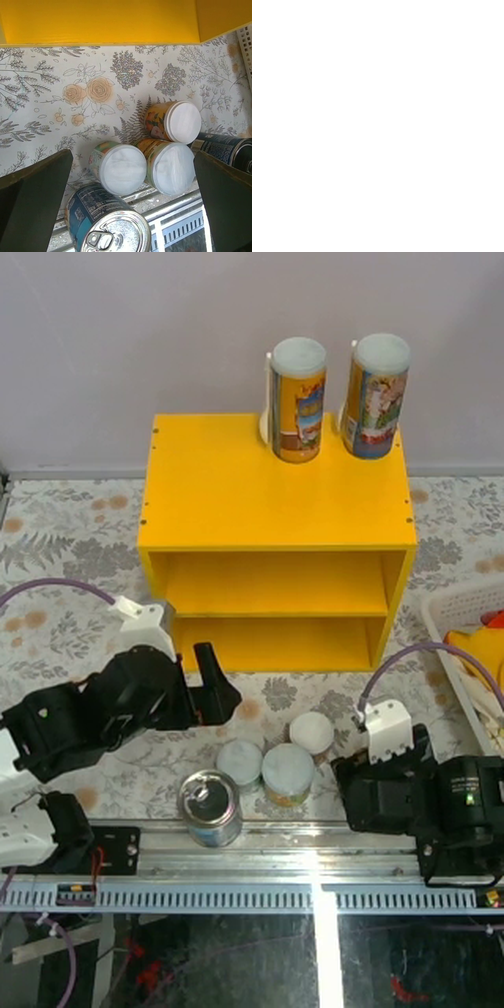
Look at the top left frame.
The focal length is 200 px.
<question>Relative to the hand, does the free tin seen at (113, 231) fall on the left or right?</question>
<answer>left</answer>
